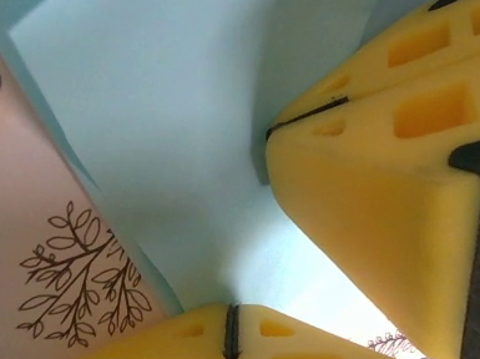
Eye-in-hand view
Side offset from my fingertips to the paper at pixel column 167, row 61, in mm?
left 10
